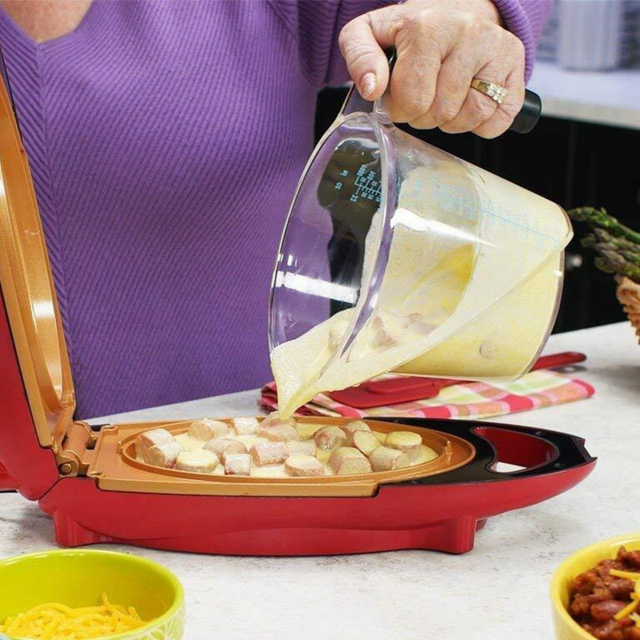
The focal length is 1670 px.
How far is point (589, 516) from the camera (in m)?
0.90
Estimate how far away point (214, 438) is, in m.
0.92
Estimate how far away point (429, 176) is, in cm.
89.6
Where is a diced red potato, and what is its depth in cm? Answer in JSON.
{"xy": [197, 462], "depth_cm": 86.6}
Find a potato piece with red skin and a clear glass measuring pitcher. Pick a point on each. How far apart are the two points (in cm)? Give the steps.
Potato piece with red skin: at (225, 446), depth ≈ 88.8 cm
Clear glass measuring pitcher: at (408, 266), depth ≈ 87.7 cm
Difference across the image ≈ 13.6 cm
Depth difference = 88.8 − 87.7 = 1.1 cm
Straight-line distance = √(difference across the image² + depth difference²) = √(13.6² + 1.1²) = 13.6 cm
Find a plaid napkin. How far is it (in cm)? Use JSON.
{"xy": [458, 400], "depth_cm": 107.5}
